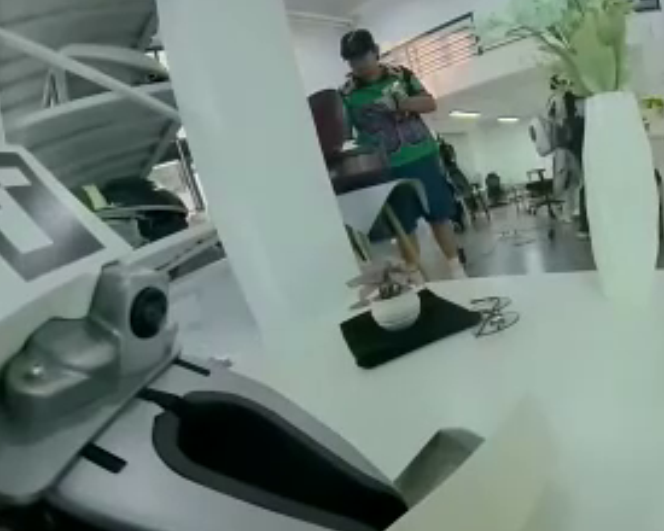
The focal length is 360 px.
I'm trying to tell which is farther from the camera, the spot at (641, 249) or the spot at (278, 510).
spot at (641, 249)

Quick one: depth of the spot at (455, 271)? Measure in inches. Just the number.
97.1

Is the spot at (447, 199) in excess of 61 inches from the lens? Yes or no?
yes

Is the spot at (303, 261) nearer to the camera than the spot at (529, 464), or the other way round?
spot at (529, 464)

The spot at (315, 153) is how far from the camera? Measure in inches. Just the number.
42.6

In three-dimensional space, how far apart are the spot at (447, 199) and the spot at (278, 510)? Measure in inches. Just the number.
87.4

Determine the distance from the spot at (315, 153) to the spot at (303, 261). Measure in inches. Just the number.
11.6

